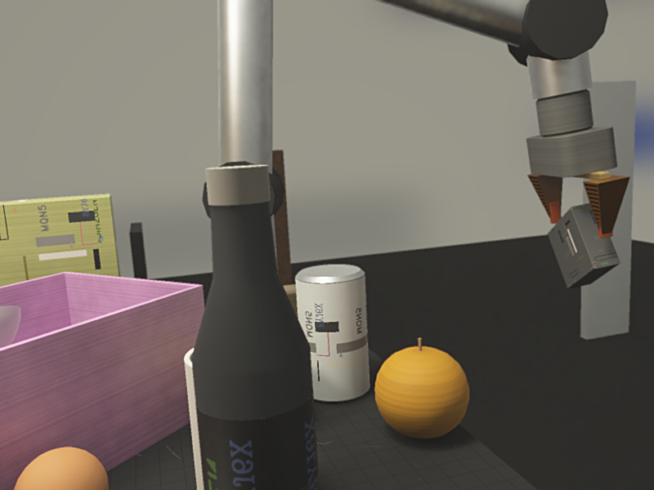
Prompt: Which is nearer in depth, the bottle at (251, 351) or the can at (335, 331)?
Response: The bottle

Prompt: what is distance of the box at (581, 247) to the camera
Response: 62.3 cm

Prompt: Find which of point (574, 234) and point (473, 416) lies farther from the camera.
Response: Point (473, 416)

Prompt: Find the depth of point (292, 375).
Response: 28.0 cm

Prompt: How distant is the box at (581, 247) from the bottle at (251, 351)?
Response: 46.7 cm

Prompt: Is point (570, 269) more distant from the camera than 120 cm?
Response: No

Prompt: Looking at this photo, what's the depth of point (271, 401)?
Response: 27.5 cm

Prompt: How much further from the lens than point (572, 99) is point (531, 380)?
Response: 188.7 cm

